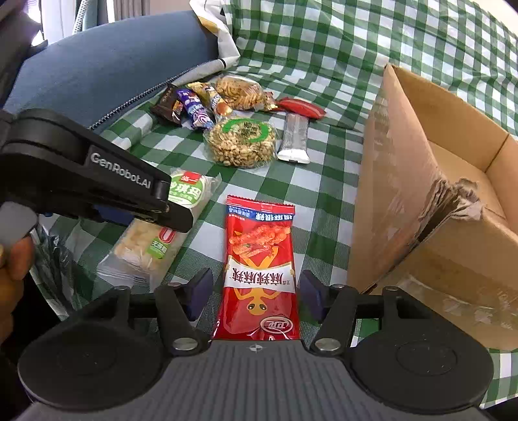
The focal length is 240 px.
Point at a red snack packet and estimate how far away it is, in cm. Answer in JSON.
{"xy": [258, 309], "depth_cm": 14.3}
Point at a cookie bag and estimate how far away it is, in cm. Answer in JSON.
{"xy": [242, 142], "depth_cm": 26.7}
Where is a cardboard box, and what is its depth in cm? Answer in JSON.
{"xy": [436, 208], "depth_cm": 8.8}
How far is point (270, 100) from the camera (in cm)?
38.1
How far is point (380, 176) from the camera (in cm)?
18.3
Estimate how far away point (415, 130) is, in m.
0.120
